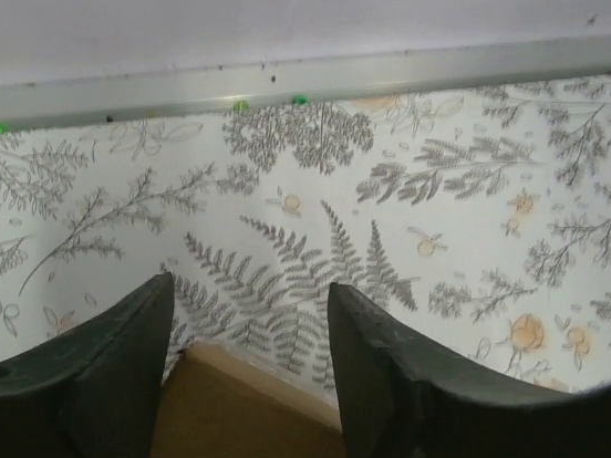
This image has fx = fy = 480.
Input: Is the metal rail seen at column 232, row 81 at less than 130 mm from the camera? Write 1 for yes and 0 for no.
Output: 0
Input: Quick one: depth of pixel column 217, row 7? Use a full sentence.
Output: From the lens, pixel column 217, row 7 is about 226 mm away.
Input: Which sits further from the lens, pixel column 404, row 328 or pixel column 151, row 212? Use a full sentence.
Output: In this photo, of pixel column 151, row 212 and pixel column 404, row 328, the more distant one is pixel column 151, row 212.
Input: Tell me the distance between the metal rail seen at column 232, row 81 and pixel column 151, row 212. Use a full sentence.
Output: Between the metal rail seen at column 232, row 81 and pixel column 151, row 212, the distance is 88 mm.
